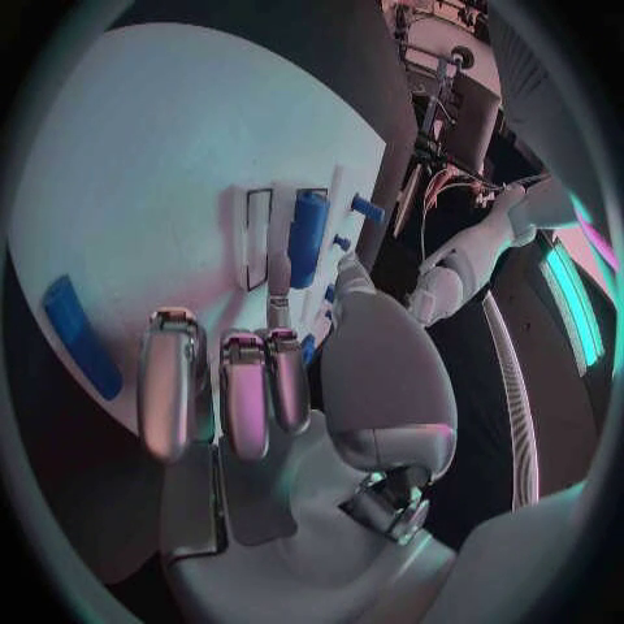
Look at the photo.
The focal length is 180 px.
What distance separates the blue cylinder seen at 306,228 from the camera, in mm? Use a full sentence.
The blue cylinder seen at 306,228 lies at roughly 116 millimeters from the camera.
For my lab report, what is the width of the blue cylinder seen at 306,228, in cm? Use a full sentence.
To fit around the blue cylinder seen at 306,228, the fingers should spread 2.3 centimeters.
